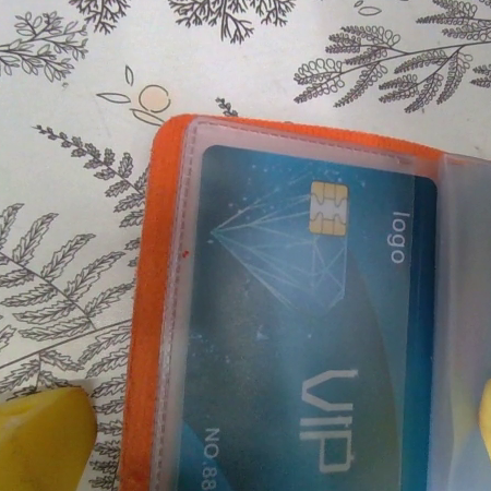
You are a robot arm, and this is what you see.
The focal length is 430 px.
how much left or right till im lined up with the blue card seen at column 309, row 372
Right by 0.5 centimetres.
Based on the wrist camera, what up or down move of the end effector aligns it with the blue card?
Up by 1.2 centimetres.
